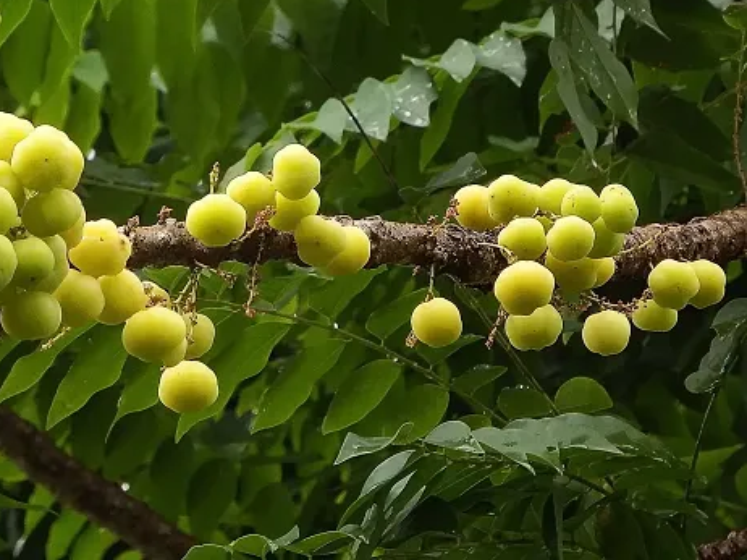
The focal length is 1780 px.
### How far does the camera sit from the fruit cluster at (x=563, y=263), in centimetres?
about 67.1 centimetres

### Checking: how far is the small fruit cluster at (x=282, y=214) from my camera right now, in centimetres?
about 63.5 centimetres

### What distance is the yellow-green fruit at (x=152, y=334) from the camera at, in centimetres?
about 62.0 centimetres

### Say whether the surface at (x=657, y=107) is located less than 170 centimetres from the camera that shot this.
yes

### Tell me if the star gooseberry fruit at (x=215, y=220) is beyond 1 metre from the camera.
no

